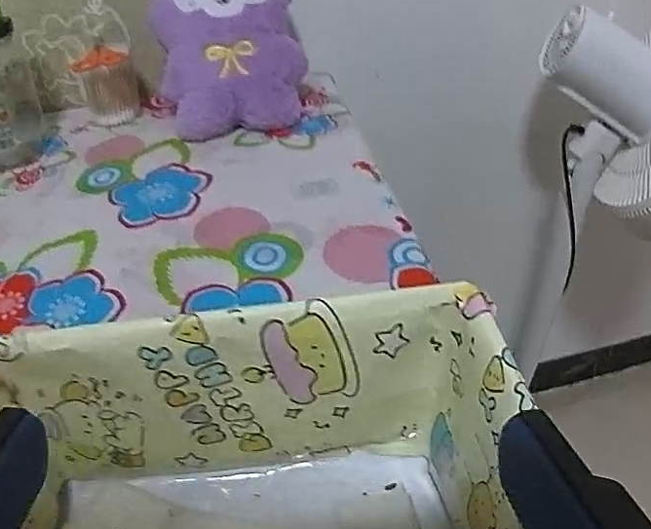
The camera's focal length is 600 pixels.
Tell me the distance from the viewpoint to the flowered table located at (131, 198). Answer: around 46.3 cm
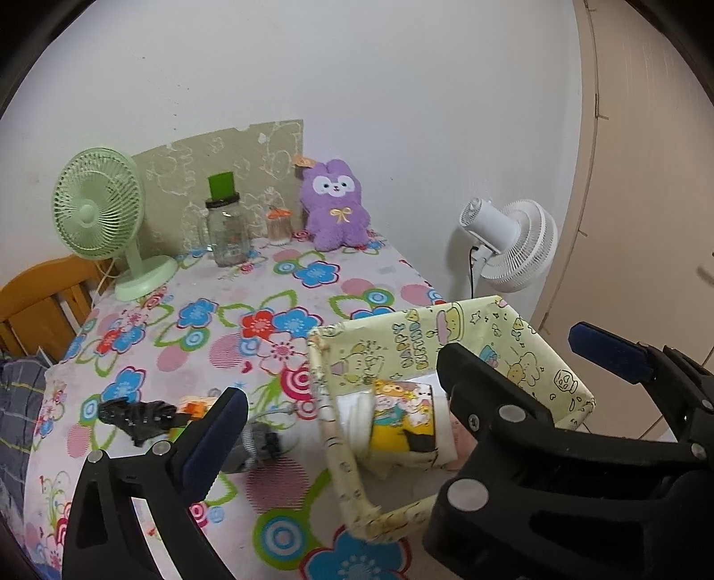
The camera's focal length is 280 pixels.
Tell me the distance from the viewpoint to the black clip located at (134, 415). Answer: around 20.2 cm
